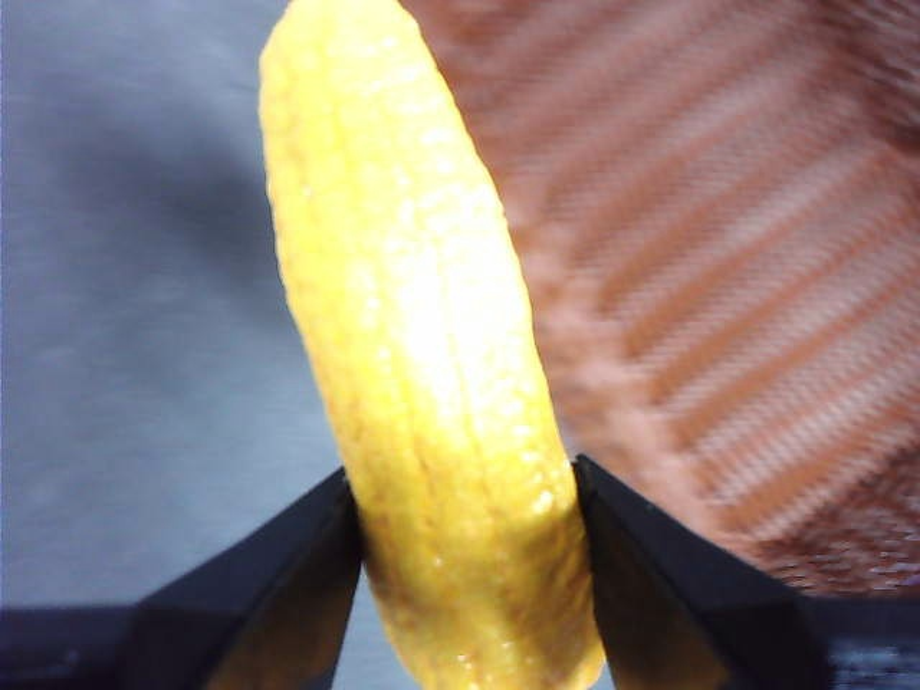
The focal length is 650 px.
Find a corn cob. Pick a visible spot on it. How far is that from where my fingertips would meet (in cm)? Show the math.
Where the fingertips would meet: pixel (470, 477), depth ~ 13.3 cm
Corn cob: pixel (431, 361), depth ~ 12.1 cm
Forward = object depth - fingertip depth = 12.1 - 13.3 = -1.2 cm
Right of the fingertips ~ -0.7 cm
Down from the fingertips ~ -2.4 cm
Distance = sqrt(forward**2 + right**2 + down**2) = sqrt((-1.2)**2 + (-0.7)**2 + (-2.4)**2) = 2.8 cm
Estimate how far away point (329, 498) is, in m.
0.141
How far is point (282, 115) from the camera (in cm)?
12.3
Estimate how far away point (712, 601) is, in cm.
10.4
